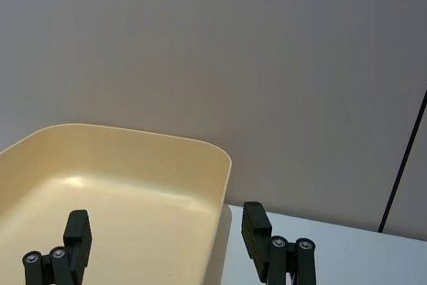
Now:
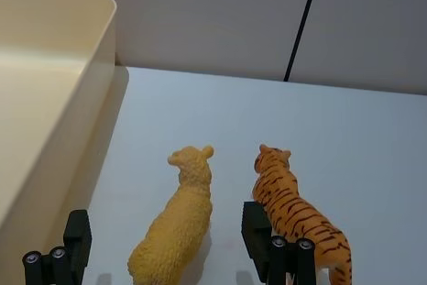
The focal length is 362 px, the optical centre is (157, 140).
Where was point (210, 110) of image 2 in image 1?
hidden
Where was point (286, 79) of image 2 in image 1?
[380, 230]
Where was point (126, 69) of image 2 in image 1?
[229, 207]
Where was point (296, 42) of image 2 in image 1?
[391, 199]
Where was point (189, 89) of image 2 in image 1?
[288, 232]
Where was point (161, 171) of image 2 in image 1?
out of view
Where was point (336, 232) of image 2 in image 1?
out of view
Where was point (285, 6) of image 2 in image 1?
[380, 169]
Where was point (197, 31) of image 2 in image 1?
[296, 182]
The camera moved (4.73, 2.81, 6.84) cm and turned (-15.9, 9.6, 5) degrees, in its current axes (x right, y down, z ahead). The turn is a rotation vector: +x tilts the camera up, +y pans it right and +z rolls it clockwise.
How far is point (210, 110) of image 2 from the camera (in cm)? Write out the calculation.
Match in image 1: hidden, so can't triangulate
Depth by eye: about 34.2 cm
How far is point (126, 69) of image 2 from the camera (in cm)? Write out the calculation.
Match in image 1: (229, 207)
Lens distortion: small
With the camera's turn undone = (229, 207) rotated by (15.9, -9.6, -5) degrees = (168, 102)
Shift in x = 168 - 126 = 42 px
Pixels from centre = 168 - 157 = 11 px
Depth = (focal length * move right - pixels from centre * move ahead) / shift = (362 * 4.73 - 11 * 6.84) / 42 = (1712.26 - 75.24) / 42 = 1637.02 / 42 = 39.0 cm
